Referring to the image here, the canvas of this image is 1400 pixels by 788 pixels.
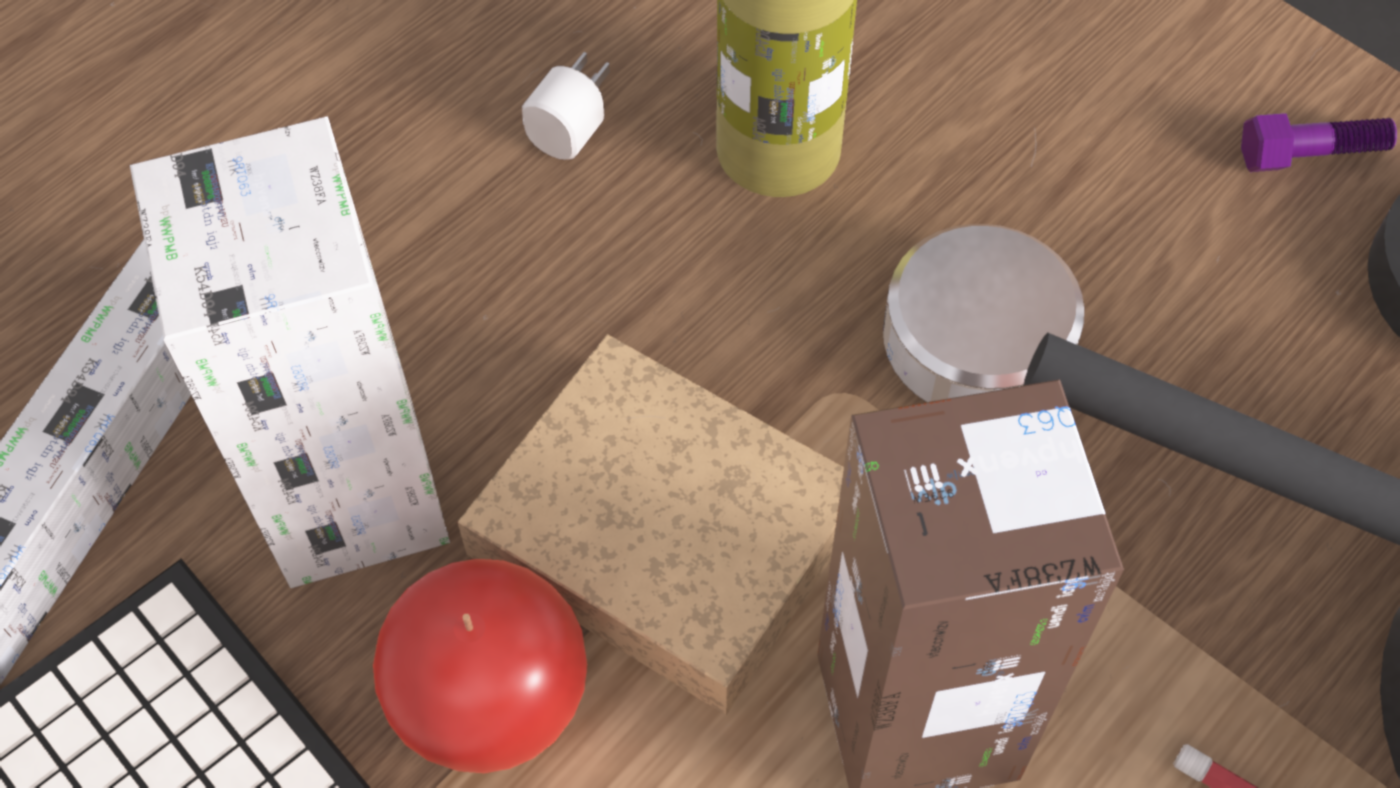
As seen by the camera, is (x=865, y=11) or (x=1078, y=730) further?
(x=865, y=11)

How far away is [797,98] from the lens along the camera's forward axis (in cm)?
77.8

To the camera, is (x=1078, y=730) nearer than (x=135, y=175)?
No

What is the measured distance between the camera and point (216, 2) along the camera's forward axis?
0.903 meters

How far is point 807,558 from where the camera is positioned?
2.331 ft

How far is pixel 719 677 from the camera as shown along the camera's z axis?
68.6 centimetres

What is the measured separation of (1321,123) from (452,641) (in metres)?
0.479

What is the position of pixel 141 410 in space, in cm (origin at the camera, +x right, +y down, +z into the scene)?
(-23.6, 0.7, 75.1)

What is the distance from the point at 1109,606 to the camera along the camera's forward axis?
73.5 centimetres

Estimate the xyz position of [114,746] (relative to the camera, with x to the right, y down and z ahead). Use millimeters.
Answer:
(-228, 138, 693)

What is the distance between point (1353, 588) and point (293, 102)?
0.538m

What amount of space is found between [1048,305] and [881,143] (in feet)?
0.447

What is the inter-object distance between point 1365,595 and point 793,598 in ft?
0.788

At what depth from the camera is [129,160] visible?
2.800ft

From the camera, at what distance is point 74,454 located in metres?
0.722

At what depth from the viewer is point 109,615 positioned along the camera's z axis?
0.720 metres

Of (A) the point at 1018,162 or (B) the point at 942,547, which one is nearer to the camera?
(B) the point at 942,547
